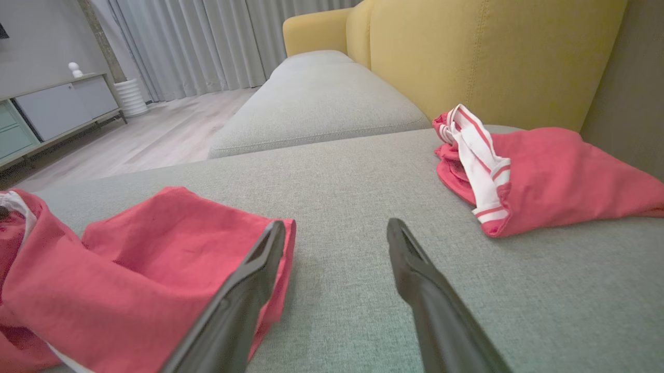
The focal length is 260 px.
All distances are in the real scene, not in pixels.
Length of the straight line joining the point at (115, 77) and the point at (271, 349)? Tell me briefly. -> Roughly 3919 millimeters.
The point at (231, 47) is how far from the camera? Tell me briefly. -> About 3251 millimeters from the camera.
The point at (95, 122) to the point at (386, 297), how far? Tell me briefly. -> They're about 3196 millimeters apart.
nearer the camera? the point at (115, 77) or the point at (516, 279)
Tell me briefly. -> The point at (516, 279) is closer.
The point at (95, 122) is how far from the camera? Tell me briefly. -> The depth is 2290 millimeters.
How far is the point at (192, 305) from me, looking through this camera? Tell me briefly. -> Somewhere near 142 millimeters.
